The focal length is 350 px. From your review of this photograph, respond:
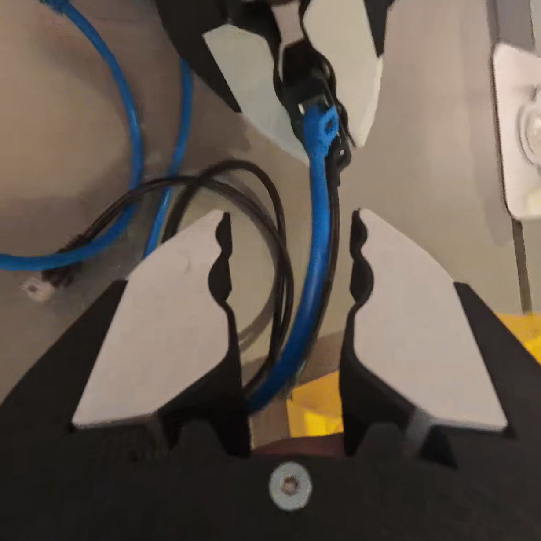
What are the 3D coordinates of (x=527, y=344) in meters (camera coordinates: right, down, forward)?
(0.205, 0.058, 0.272)

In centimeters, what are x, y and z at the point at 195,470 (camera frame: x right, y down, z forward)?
(-1.0, 2.8, 5.4)

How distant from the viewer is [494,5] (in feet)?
1.361

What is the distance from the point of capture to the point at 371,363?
0.234ft

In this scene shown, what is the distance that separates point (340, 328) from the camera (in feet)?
1.033

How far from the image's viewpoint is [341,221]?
313mm

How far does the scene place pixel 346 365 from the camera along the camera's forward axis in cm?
7.3

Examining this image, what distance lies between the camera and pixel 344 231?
0.315 metres

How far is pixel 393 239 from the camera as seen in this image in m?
0.105

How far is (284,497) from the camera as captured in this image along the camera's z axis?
0.174 ft

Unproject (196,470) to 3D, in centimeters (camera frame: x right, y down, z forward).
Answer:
(-1.0, 2.8, 5.4)

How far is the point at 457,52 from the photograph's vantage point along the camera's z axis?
0.383 meters
